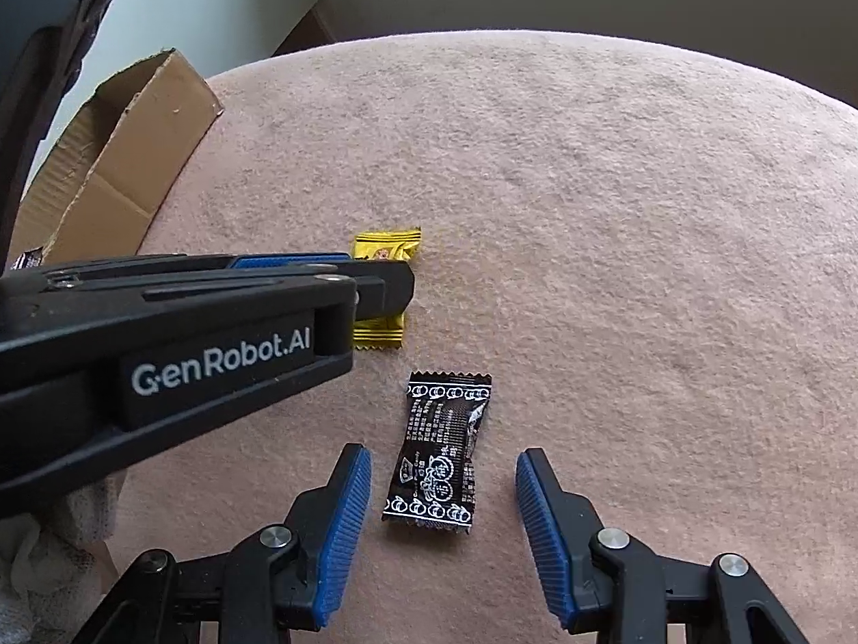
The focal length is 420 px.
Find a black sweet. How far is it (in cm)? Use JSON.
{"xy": [440, 452], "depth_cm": 14.2}
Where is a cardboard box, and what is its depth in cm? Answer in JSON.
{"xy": [122, 151], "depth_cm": 18.7}
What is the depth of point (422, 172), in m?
0.200
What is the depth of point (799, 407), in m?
0.125
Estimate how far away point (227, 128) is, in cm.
26.2
